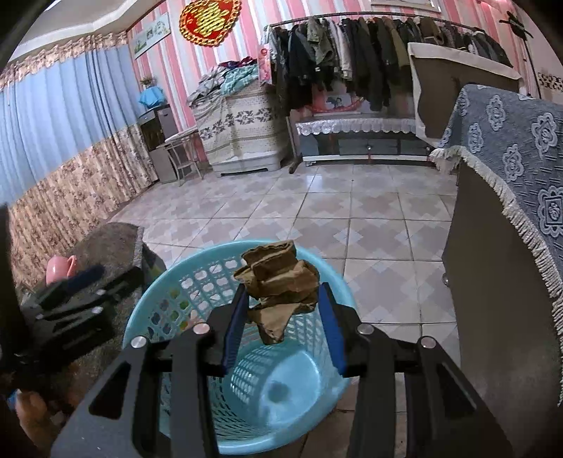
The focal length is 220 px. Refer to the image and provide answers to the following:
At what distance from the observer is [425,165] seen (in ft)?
4.950

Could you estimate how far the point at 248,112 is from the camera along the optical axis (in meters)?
1.629

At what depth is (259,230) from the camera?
1211mm

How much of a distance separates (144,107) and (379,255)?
323.7 centimetres

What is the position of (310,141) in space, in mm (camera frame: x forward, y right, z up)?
(1761, 238, 778)

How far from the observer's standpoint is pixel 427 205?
107.8cm

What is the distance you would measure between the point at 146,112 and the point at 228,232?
2.187 metres

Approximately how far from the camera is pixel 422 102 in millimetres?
1009

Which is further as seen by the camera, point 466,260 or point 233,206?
point 233,206

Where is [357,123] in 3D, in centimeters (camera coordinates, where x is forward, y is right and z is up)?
(151.7, 60.0, 86.9)

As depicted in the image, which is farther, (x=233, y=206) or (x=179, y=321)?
(x=233, y=206)

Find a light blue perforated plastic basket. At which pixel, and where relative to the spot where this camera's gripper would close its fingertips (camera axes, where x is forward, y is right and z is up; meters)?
(148, 310), offset (0.092, -0.170, -0.063)

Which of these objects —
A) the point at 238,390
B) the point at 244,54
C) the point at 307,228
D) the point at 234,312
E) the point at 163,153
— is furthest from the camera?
the point at 163,153

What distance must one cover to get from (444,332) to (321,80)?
70.28 inches

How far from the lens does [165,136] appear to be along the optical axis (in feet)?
7.356

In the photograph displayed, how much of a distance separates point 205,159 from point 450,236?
256.2cm

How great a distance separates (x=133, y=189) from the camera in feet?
7.799

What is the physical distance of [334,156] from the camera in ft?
5.719

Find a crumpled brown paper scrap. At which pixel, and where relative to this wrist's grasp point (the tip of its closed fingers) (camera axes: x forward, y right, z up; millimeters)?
[280, 282], offset (-6, -2, 7)
